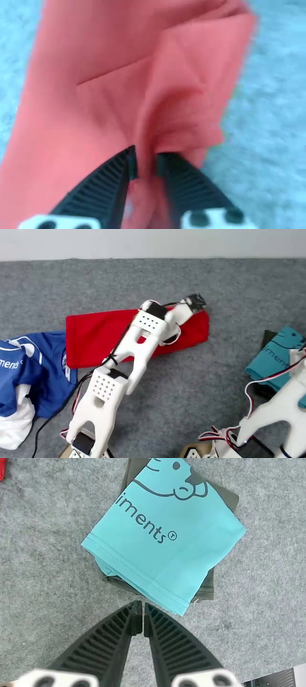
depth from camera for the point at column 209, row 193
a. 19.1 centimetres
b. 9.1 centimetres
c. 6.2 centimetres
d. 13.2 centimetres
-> b.
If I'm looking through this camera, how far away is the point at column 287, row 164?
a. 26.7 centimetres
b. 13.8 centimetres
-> b.
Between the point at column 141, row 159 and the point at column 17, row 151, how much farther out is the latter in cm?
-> 2.0 centimetres.
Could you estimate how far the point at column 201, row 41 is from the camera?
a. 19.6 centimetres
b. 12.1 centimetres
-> b.
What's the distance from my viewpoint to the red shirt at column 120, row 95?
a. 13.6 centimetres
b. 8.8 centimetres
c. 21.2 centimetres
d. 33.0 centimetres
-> a.
